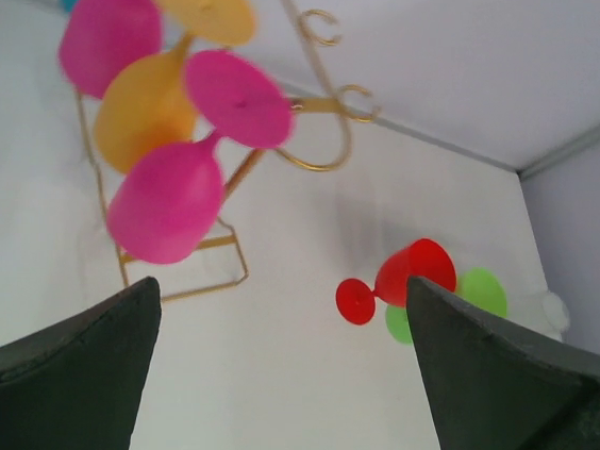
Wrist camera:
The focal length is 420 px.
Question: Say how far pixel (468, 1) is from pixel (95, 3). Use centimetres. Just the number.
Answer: 55.4

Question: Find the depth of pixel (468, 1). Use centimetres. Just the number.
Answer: 64.1

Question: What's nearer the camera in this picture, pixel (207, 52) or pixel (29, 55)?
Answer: pixel (207, 52)

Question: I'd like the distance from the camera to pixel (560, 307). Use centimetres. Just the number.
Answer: 54.9

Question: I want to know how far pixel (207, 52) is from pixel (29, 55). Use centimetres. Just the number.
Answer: 47.0

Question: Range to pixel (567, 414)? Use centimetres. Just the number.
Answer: 6.4

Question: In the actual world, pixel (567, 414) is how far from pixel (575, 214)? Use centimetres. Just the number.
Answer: 105.9

